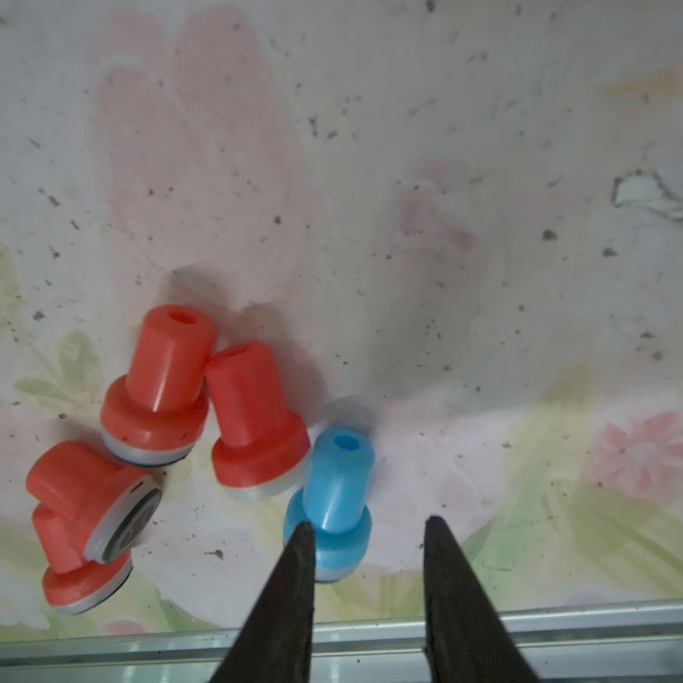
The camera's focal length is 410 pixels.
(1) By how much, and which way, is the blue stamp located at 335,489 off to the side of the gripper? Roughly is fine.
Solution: Around 9 millimeters to the left.
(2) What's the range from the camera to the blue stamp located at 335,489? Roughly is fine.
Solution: I'd estimate 111 millimeters.
